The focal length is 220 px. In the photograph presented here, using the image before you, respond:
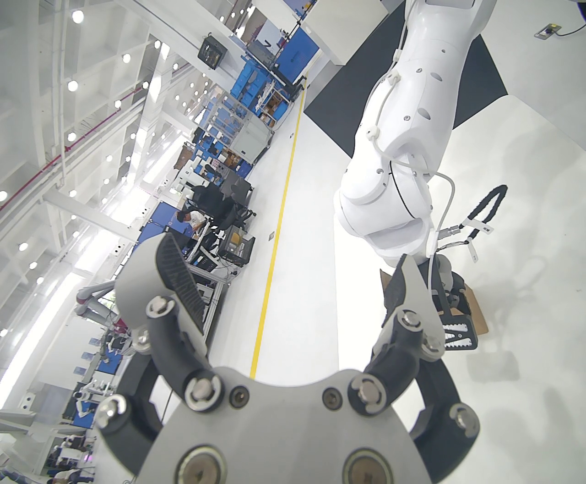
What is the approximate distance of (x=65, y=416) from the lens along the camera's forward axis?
512.6cm

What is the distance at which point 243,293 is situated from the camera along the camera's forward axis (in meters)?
2.868

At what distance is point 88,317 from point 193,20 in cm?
733.9

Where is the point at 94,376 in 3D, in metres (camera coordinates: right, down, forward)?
(-4.882, 3.341, 5.211)

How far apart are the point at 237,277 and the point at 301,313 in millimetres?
1762

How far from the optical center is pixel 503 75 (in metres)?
1.267

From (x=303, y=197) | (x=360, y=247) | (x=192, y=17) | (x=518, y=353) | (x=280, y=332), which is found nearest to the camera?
(x=518, y=353)

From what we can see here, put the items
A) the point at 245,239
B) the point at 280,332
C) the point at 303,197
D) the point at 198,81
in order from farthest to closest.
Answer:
the point at 198,81 → the point at 245,239 → the point at 303,197 → the point at 280,332

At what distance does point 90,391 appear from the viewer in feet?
16.570

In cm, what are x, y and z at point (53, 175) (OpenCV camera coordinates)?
(-610.7, -182.6, 529.6)

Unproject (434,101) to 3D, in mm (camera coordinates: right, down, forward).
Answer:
(161, -156, 226)

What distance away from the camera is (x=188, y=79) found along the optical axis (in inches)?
280.09

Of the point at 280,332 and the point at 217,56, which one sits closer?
the point at 280,332

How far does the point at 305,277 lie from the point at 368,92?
1.407m

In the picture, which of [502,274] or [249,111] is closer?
[502,274]

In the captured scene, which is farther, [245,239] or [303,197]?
[245,239]

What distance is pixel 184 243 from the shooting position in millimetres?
3164

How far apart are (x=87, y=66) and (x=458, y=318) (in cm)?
879.5

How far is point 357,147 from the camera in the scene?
0.255 metres

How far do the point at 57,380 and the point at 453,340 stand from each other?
8.328 metres

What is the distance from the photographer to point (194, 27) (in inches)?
211.91

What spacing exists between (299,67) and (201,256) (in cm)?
632.0

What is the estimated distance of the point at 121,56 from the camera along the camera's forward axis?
5728 mm
